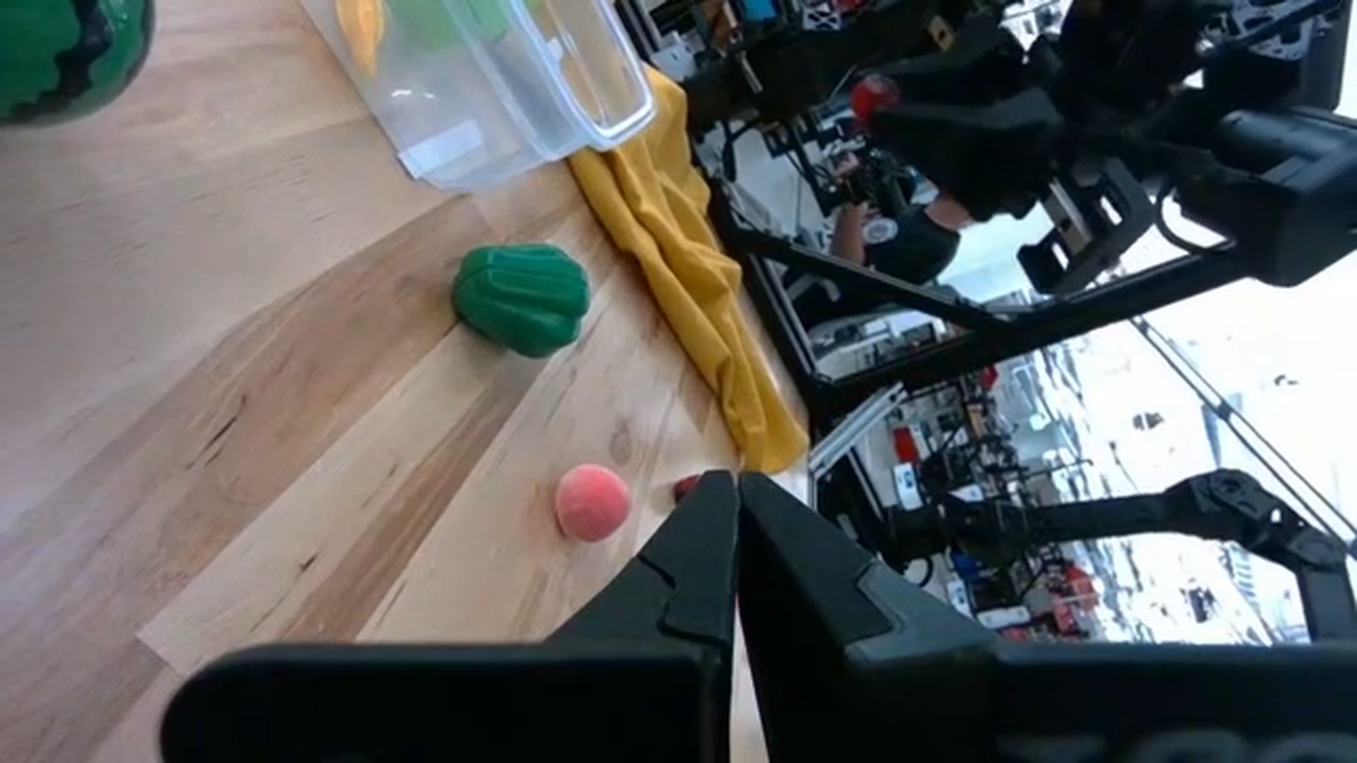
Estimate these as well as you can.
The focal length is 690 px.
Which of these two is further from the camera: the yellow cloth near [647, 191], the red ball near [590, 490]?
The yellow cloth is further away.
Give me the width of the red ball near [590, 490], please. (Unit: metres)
Just about 0.032 metres.
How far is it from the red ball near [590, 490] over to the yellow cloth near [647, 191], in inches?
Straight line: 11.1 inches.
